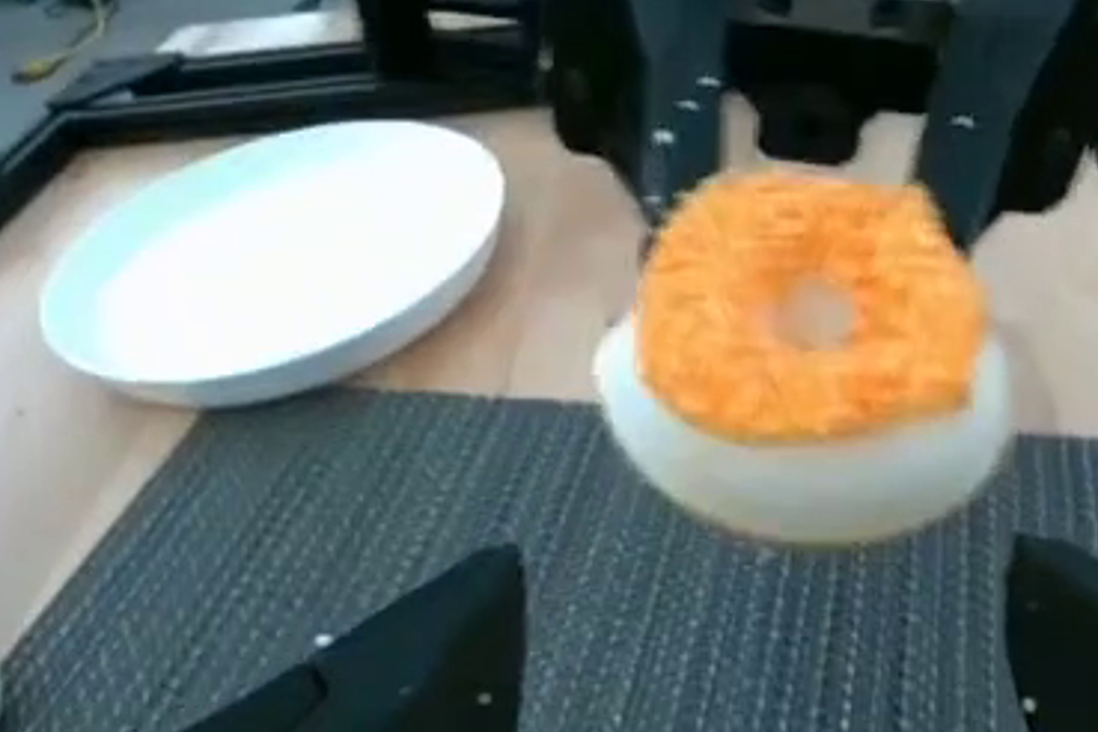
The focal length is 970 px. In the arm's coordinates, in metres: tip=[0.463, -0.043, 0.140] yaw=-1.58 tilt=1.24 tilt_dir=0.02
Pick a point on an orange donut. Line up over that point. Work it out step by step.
Orange donut: pixel (784, 239)
Going straight down, the gripper lands at: (757, 565)
Error right in the image ~ 0.006 m
Error up in the image ~ 0.029 m
Image right, in the arm's axes = (cos(yaw), sin(yaw)) = (cos(-1.58), sin(-1.58)) = (-0.009, -1.000)
Image up, in the arm's axes = (-sin(yaw), cos(yaw)) = (1.000, -0.009)
Move = error right * image right + error up * image up = 0.006 * (-0.009, -1.000) + 0.029 * (1.000, -0.009) = (0.029, -0.006) m
Goal = tip + move = (0.463, -0.043) + (0.029, -0.006) = (0.492, -0.049) m
Length of the move = sqrt(0.029**2 + (-0.006)**2) = 0.030 m
Lined up already (within 0.02 m)? 0.030 >= 0.02, so no
